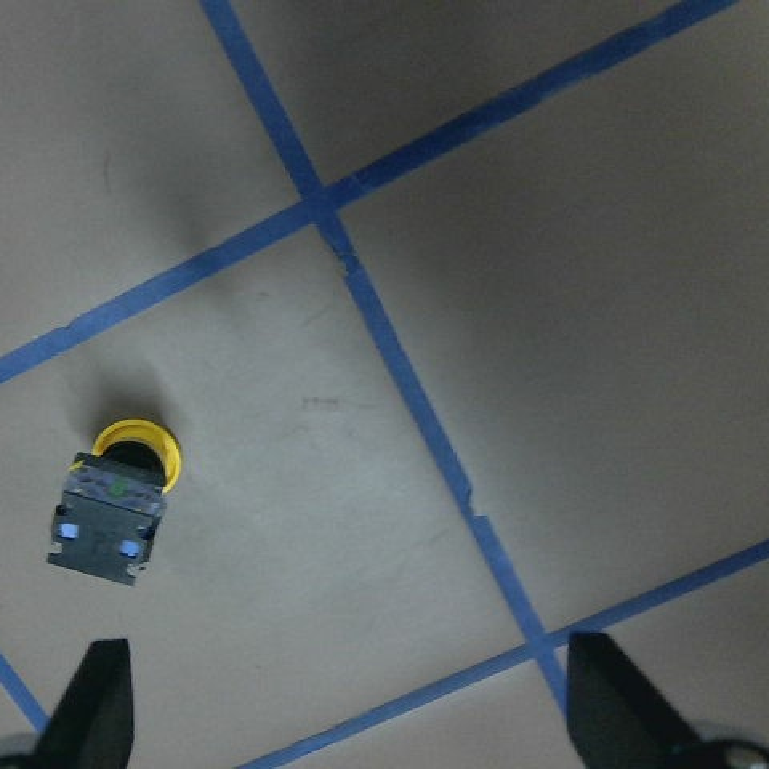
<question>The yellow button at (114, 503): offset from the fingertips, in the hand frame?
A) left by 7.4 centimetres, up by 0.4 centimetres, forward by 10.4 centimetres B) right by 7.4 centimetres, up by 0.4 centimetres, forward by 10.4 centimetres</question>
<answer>A</answer>
